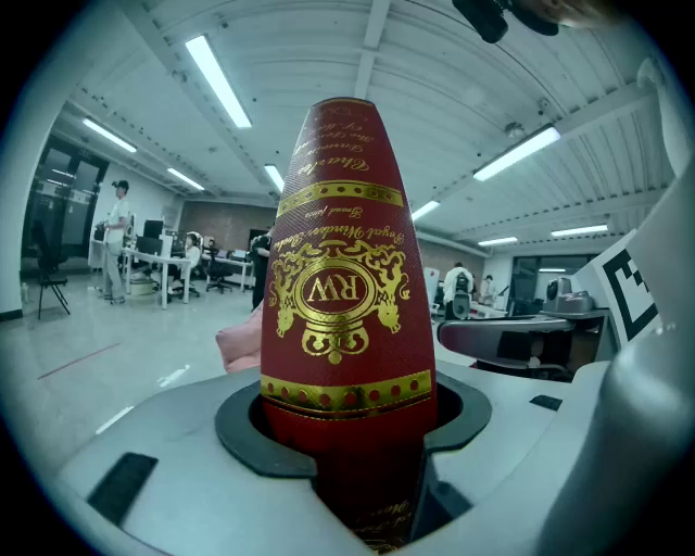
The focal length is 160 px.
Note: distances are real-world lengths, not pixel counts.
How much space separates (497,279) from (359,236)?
266.08 inches

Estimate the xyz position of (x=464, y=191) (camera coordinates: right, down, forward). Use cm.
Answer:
(219.6, -168.7, 262.0)

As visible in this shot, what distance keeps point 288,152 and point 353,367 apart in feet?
11.417

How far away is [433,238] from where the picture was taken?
4.821m

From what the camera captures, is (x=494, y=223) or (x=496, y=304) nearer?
(x=494, y=223)

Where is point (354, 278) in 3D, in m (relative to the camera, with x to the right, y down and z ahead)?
(0.002, 0.000, 0.084)

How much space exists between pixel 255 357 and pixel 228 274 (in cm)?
371.8

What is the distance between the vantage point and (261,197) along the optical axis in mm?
4118

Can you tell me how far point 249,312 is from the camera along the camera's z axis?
2.680m

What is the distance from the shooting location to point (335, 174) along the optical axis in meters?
0.098

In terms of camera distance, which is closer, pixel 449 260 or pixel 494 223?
pixel 494 223

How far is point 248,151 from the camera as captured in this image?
2318 millimetres

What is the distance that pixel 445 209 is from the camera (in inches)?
138.17

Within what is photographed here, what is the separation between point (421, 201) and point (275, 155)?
3.276 m

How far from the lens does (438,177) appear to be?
2.480 metres

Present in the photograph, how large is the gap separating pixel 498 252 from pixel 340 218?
693.8 cm

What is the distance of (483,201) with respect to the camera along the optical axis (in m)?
2.707

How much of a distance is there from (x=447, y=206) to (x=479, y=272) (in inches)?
128.18

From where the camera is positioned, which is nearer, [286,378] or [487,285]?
[286,378]

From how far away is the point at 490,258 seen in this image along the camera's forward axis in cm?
492.3

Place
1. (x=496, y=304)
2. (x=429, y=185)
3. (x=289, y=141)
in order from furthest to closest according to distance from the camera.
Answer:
(x=496, y=304) > (x=429, y=185) > (x=289, y=141)

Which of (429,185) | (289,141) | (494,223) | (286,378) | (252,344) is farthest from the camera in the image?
(494,223)

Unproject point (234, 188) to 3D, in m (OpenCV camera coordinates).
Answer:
(-3.339, -2.555, 3.751)
